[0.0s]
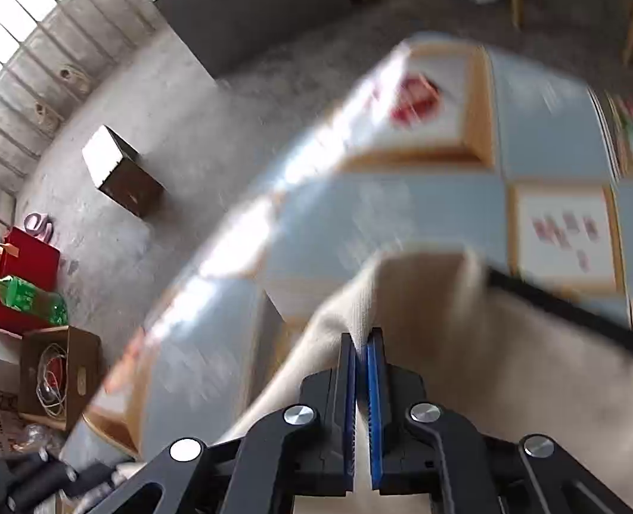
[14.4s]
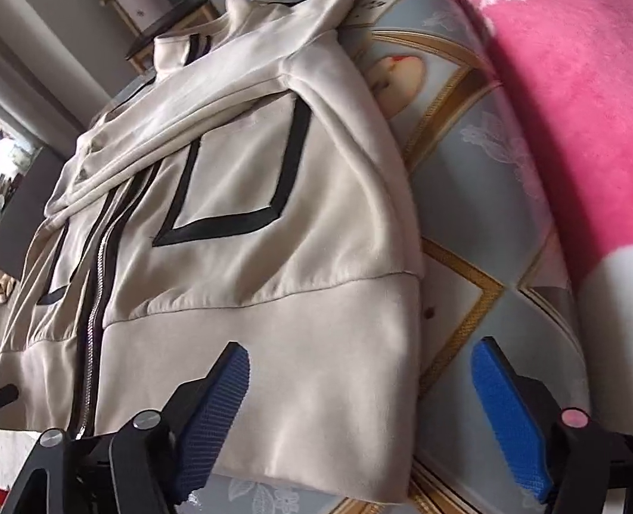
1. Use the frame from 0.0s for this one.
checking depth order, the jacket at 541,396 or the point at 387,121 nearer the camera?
the jacket at 541,396
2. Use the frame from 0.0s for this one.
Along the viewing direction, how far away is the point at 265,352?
21.2 cm
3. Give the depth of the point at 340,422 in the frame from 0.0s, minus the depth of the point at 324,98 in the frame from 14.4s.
-12.8 cm
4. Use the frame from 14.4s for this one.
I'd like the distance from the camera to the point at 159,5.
145.3 cm
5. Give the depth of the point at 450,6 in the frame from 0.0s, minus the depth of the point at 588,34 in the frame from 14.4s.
76.6 cm
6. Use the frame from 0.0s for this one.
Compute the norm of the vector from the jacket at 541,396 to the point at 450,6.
120.0 cm
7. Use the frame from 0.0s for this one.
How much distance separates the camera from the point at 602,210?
16.3 cm
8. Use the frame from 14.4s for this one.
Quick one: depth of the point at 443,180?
16.4 cm
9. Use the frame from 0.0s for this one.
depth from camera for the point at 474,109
22.0 cm
